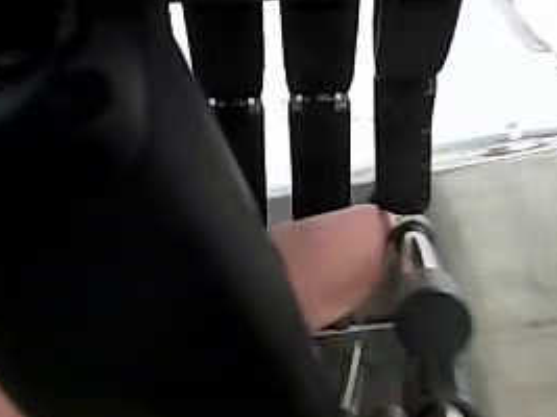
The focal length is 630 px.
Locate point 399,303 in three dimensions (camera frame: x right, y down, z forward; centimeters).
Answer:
(1.9, 1.5, 10.1)

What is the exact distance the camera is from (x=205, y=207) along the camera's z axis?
0.06 metres

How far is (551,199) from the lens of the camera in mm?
252

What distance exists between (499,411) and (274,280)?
0.23 m

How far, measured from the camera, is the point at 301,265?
0.482ft

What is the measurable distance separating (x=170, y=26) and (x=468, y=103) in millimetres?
377

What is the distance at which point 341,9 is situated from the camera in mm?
124

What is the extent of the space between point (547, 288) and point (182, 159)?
0.23 m

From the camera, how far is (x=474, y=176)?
0.864 ft

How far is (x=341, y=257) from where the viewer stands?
15.3 cm

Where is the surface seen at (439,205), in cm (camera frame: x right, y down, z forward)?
(6.9, -0.1, 26.7)

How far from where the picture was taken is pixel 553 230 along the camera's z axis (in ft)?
0.83

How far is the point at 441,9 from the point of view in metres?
0.13

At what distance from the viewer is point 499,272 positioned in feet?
0.85

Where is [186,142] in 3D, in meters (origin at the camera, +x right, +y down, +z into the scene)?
(-0.009, -0.006, 0.059)

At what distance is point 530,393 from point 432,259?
0.538 ft
